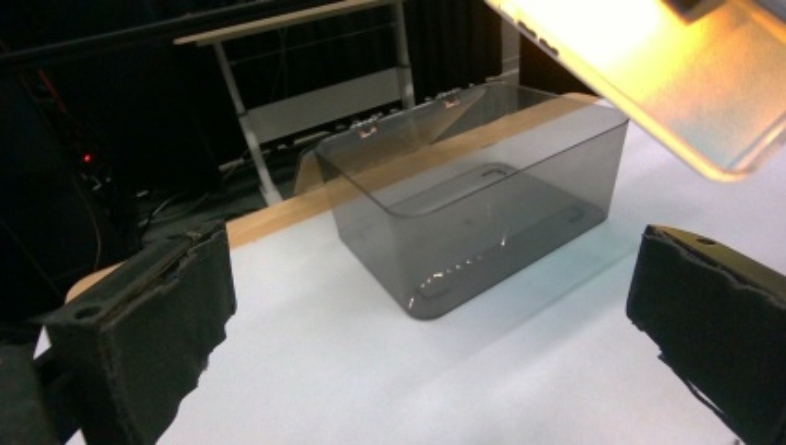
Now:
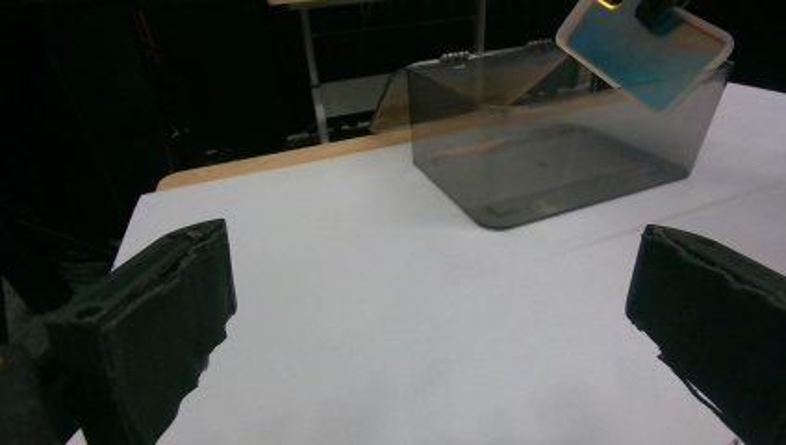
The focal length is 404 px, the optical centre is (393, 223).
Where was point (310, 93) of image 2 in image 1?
[238, 122]
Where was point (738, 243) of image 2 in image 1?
hidden
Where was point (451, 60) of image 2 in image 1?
[360, 129]
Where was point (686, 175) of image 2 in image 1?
[604, 217]
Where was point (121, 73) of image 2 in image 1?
[18, 134]
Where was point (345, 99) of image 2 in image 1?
[276, 122]
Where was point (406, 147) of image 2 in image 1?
[329, 217]
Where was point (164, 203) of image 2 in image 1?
hidden
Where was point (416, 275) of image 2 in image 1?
[349, 396]
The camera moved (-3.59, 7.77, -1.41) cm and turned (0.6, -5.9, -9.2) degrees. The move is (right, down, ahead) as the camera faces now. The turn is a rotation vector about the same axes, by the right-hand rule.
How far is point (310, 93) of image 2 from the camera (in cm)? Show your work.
Match in image 1: (238, 122)
Lens distortion: small
Without the rotation = (238, 122) rotated by (-0.6, 5.9, 9.2) degrees = (301, 110)
Disparity in y = 110 - 93 = 17 px
Pixels from centre = 110 - 223 = -113 px
Depth = (focal length × move down - pixels from centre × move ahead) / disparity = (404 × 7.77 - (-113) × (-1.41)) / 17 = (3139.08 - 159.33) / 17 = 2979.75 / 17 = 175.3 cm
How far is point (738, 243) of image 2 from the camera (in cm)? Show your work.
Match in image 1: hidden, so can't triangulate
Depth by eye ≈ 28.6 cm
